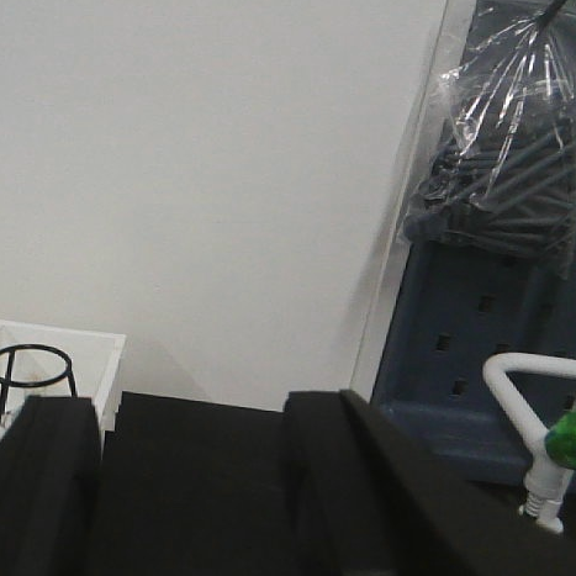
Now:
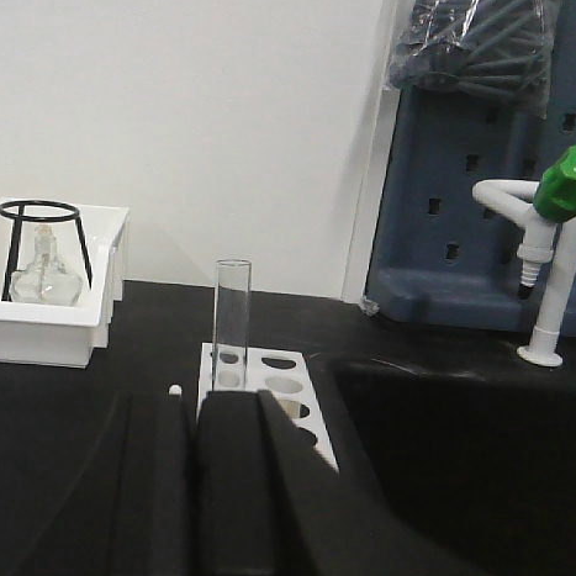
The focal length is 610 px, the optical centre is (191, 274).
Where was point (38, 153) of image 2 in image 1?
[36, 265]
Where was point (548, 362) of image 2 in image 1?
[550, 530]
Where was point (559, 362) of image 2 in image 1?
[560, 528]
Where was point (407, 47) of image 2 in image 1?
[425, 202]
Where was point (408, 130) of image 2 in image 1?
[421, 268]
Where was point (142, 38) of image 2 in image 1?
[147, 160]
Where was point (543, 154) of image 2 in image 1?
[561, 300]
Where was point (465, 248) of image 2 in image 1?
[473, 385]
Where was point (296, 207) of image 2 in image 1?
[300, 331]
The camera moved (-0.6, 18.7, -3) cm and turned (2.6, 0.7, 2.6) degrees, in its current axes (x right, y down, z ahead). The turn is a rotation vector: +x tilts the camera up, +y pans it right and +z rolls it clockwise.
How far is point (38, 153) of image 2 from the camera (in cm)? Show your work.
Same point in image 1: (36, 265)
Lens distortion: small
Without the rotation = (36, 265) rotated by (-2.6, -0.7, -2.6) degrees = (28, 300)
Parallax in y = 300 - 153 = 147 px
Pixels from centre = 300 - 274 = 26 px
Depth = (focal length * move down - pixels from centre * move ahead) / parallax = (610 * 18.7 - 26 * (-3)) / 147 = (11407 - (-78)) / 147 = 11485 / 147 = 78.1 cm
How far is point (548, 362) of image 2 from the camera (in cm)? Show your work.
Same point in image 1: (550, 530)
Lens distortion: small
Without the rotation = (550, 530) rotated by (-2.6, -0.7, -2.6) degrees = (559, 544)
Parallax in y = 544 - 362 = 182 px
Pixels from centre = 544 - 274 = 270 px
Depth = (focal length * move down - pixels from centre * move ahead) / parallax = (610 * 18.7 - 270 * (-3)) / 182 = (11407 - (-810)) / 182 = 12217 / 182 = 67.1 cm
